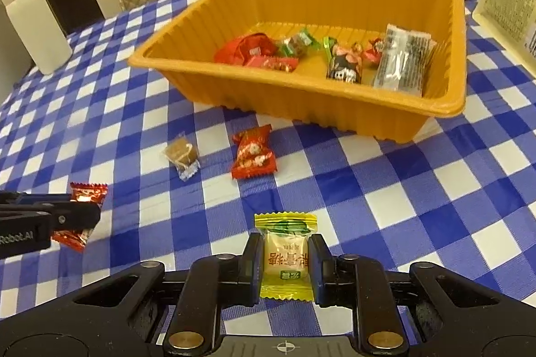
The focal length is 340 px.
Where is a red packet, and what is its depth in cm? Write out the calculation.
Pixel: (253, 153)
Edge pixels: (248, 129), (255, 177)
Size in pixels = sqrt((255 - 248)^2 + (177 - 129)^2) = 49 px
Actual size ≈ 3.8 cm
Depth = focal length * actual size / size in pixels = 340 * 3.8 / 49 = 26.4 cm
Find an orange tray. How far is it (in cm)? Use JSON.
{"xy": [286, 100], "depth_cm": 25.8}
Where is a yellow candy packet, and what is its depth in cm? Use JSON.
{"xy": [285, 258], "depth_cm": 13.6}
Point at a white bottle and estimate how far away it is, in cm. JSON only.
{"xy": [33, 23], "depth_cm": 39.7}
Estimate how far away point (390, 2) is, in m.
0.327
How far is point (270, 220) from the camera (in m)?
0.151
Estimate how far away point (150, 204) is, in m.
0.253
